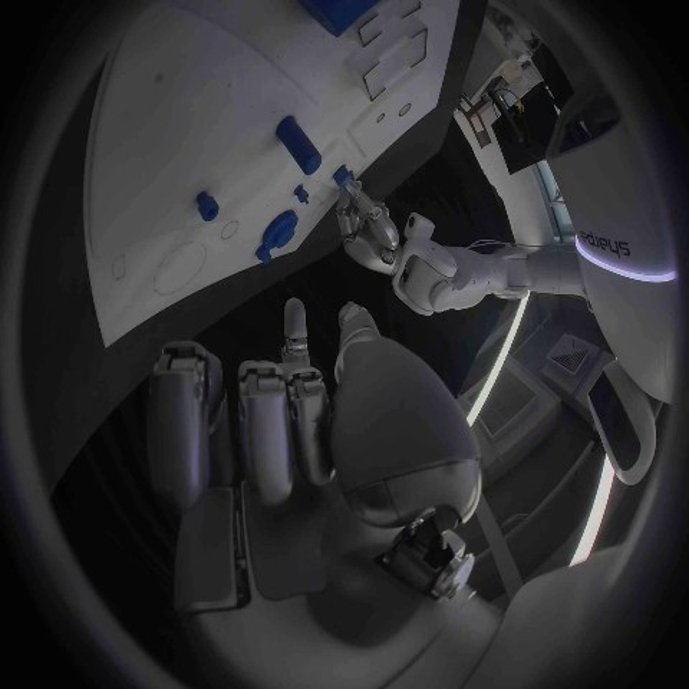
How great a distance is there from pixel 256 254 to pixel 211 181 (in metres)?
0.18

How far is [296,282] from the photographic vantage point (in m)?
0.82

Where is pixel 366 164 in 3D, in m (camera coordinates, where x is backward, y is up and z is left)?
(-0.291, 0.262, -0.048)

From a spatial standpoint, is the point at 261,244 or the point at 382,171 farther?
the point at 382,171

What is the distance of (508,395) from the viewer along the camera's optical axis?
5.708 ft

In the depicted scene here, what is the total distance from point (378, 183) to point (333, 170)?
30.3cm

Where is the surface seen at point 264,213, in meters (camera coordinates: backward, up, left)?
(-0.207, 0.130, 0.093)

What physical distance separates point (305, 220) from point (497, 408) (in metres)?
2.54

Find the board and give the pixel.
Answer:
[171,145]

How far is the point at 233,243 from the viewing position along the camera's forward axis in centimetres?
20.2

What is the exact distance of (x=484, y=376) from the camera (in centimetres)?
196.9

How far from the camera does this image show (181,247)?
130 millimetres

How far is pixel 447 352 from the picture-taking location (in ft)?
3.67

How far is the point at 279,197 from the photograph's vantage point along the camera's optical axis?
0.665 feet

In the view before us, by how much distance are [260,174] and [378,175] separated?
380 mm

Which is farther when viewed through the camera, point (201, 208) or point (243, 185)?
point (243, 185)

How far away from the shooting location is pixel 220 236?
171mm

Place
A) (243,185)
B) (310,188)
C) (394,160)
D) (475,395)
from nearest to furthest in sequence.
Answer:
(243,185) < (310,188) < (394,160) < (475,395)
